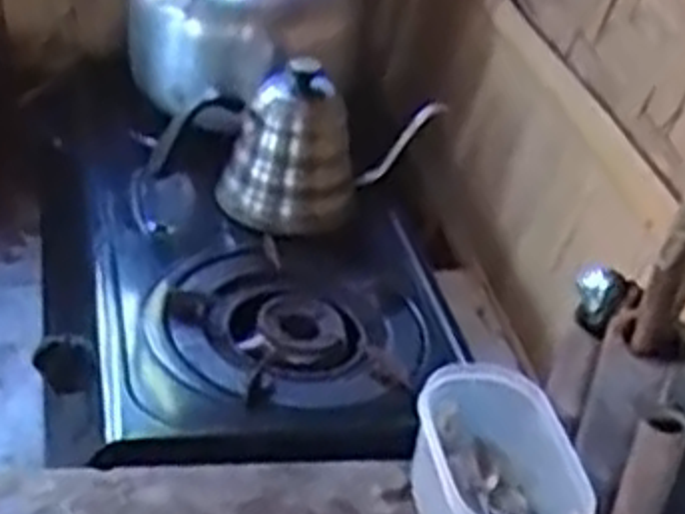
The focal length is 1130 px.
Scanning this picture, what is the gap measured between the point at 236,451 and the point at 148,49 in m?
0.541

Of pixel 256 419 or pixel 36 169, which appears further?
pixel 36 169

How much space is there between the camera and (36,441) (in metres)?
0.998

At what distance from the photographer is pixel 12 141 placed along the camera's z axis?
4.317 feet

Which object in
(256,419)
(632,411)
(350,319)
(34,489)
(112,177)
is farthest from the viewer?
(112,177)

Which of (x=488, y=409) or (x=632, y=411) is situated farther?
(x=488, y=409)

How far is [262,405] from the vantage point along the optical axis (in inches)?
36.61

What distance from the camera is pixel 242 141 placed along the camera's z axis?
1.131m

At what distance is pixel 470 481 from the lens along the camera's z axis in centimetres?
85.8

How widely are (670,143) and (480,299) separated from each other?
0.280 metres

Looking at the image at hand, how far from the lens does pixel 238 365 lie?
0.977 meters

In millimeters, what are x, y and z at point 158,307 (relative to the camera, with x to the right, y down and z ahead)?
(-171, 46, 1044)

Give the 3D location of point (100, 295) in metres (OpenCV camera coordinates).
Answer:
(-0.225, 0.035, 1.044)

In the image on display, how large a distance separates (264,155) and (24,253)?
309 millimetres

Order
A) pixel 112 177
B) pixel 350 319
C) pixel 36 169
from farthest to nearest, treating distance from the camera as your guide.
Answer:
pixel 36 169 > pixel 112 177 > pixel 350 319

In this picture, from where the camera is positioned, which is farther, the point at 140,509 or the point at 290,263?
the point at 290,263

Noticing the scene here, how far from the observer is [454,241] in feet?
4.365

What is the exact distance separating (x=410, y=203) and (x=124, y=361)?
476mm

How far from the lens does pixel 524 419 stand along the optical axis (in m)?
0.836

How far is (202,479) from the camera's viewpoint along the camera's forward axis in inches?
32.77

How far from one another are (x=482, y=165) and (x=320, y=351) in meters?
0.396

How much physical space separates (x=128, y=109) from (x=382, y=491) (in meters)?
0.612

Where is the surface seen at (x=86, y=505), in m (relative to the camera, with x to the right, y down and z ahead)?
(-0.181, 0.176, 0.785)
